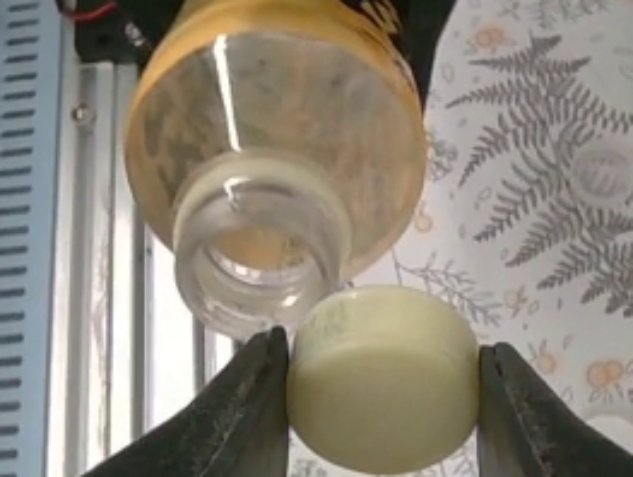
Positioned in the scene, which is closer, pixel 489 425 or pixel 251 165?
pixel 489 425

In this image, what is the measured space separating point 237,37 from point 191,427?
0.299 ft

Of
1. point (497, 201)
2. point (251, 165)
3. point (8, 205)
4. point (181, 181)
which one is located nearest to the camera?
point (251, 165)

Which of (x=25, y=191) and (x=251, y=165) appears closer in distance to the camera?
(x=251, y=165)

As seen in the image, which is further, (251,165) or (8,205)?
(8,205)

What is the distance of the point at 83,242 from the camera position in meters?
0.48

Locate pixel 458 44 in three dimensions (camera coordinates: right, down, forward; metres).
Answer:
(0.074, -0.101, 0.489)

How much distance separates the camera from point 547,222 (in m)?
0.45

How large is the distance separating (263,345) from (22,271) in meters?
0.36

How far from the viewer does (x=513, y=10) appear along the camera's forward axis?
1.611 feet

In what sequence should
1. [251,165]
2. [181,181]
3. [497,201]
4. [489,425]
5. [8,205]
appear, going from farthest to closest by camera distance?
[8,205]
[497,201]
[181,181]
[251,165]
[489,425]

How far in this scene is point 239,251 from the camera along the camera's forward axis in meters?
0.16

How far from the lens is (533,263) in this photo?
443mm

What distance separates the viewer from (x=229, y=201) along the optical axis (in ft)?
0.52

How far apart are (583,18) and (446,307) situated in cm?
38.1

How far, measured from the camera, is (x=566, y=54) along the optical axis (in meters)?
0.48

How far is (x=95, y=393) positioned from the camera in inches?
17.79

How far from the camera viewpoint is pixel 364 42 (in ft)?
0.60

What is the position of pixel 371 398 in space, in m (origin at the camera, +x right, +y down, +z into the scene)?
(0.008, 0.024, 0.140)

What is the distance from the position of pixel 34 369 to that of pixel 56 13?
0.20 metres

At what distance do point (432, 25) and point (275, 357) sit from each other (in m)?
0.12

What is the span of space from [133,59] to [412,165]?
0.35m

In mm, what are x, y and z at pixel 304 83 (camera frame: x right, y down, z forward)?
(-2, -29, 179)
